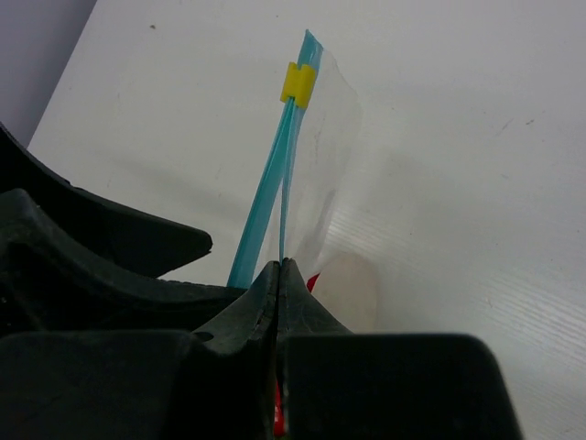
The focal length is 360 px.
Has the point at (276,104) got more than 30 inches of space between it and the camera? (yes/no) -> No.
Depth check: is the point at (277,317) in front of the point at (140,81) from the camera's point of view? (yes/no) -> Yes.
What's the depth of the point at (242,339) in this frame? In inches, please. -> 2.9 inches.
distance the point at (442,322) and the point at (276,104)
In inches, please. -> 10.8 inches.
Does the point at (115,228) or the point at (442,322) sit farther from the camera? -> The point at (442,322).
